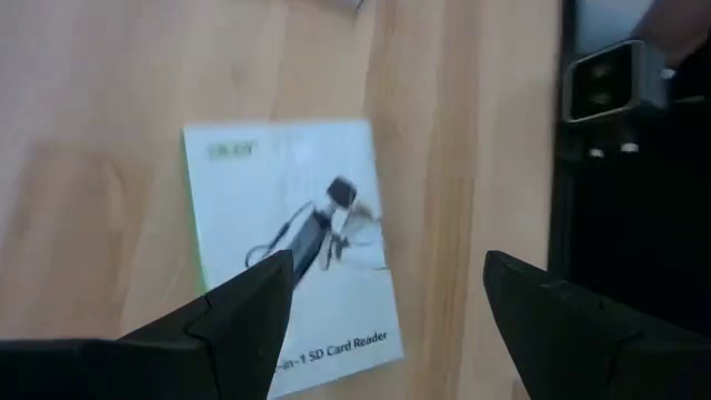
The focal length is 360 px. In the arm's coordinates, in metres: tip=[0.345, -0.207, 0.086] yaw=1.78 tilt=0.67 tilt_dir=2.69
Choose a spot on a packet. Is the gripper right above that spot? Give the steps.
Packet: at (282, 222)
Where the gripper would land: (323, 265)
Error right in the image ≈ -0.019 m
Error up in the image ≈ 0.019 m
Image right, in the arm's axes = (cos(yaw), sin(yaw)) = (cos(1.78), sin(1.78)) = (-0.208, 0.978)
Image up, in the arm's axes = (-sin(yaw), cos(yaw)) = (-0.978, -0.208)
Move = error right × image right + error up × image up = -0.019 × (-0.208, 0.978) + 0.019 × (-0.978, -0.208) = (-0.015, -0.023) m
Goal = tip + move = (0.345, -0.207) + (-0.015, -0.023) = (0.330, -0.230) m
Distance to move = √((-0.015)² + (-0.023)²) = 0.027 m
Lined up (within 0.02 m)? 0.027 ≥ 0.02, so no
